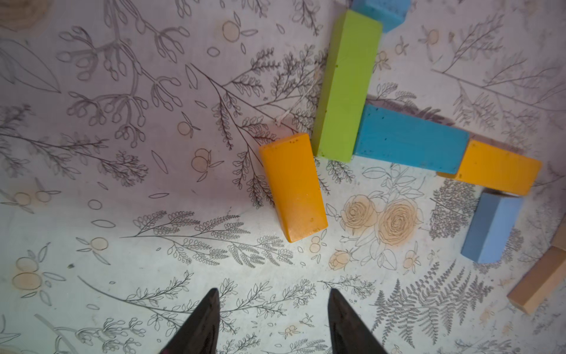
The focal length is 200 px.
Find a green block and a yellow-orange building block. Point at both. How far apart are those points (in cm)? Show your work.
Green block: pixel (356, 31), depth: about 10.9 cm
Yellow-orange building block: pixel (287, 157), depth: about 11.4 cm
Difference in the image plane: about 7.5 cm
Depth difference = 11.4 - 10.9 = 0.5 cm
Straight-line distance = sqrt(difference in the image plane^2 + depth difference^2) = sqrt(7.5^2 + 0.5^2) = 7.5 cm
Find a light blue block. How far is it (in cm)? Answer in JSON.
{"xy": [388, 11], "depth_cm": 10.9}
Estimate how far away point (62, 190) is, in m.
0.104
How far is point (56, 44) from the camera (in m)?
0.090
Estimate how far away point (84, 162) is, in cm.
10.3
